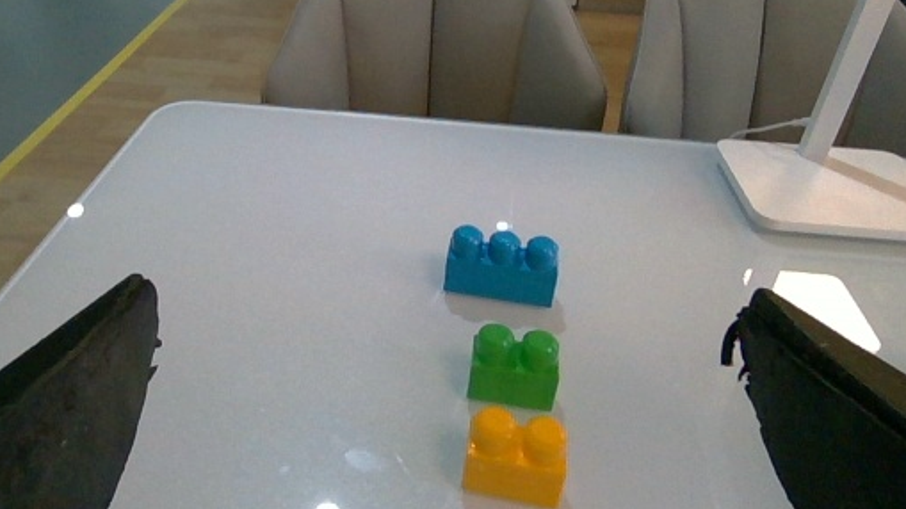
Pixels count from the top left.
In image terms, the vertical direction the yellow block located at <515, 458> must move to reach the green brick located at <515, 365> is up.
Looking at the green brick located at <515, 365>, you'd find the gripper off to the left in this shot.
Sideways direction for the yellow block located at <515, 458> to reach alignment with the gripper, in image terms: left.
